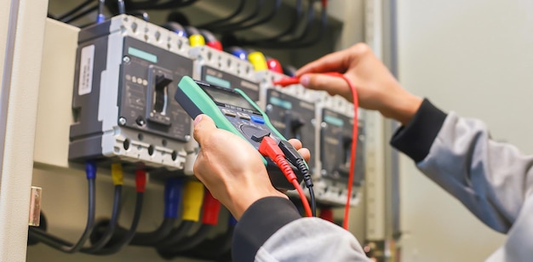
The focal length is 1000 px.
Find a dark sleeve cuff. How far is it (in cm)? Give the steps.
Pixel: (420, 132)
Edge pixels: (404, 153), (437, 108)
Span in the image = sqrt((437 - 404)**2 + (153 - 108)**2) = 56 px
Actual span ~ 8.5 cm
Distance from the camera = focal length * actual span / span in the image = 1000 * 8.5 / 56 = 151.8 cm
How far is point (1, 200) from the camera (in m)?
1.17
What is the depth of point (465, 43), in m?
1.68
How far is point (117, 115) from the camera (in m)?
1.29
